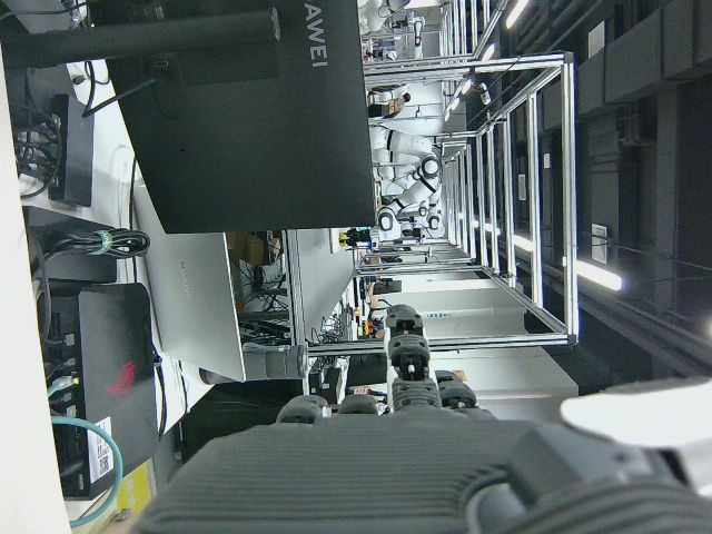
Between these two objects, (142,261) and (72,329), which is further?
(142,261)

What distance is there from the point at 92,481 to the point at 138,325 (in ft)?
0.725

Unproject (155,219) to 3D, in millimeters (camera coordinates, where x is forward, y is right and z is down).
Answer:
(880, -345, -87)

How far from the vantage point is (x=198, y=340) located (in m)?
0.876

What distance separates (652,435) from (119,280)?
825 millimetres

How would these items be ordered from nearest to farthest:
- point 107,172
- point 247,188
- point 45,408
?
point 45,408 → point 247,188 → point 107,172

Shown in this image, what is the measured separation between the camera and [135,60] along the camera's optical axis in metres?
0.632

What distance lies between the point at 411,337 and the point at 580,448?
0.507ft

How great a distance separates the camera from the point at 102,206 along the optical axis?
0.778 m

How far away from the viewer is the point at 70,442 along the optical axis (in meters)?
0.609

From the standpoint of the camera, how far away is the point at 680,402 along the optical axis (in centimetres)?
8.4

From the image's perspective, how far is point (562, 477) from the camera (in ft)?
0.221

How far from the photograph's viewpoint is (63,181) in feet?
2.181

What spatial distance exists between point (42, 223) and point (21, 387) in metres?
0.204

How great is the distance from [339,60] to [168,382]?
637mm

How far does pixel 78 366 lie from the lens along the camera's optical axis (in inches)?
24.73

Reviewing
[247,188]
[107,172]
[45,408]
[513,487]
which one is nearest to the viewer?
[513,487]

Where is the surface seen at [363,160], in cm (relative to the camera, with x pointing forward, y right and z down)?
(66.0, 0.7, -14.1)

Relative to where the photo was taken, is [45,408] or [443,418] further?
[45,408]

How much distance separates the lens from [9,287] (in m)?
0.490

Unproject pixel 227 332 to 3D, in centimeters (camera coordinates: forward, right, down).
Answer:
(83.5, -21.0, 9.9)

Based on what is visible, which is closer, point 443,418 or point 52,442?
point 443,418

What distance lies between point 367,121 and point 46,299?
0.426 m
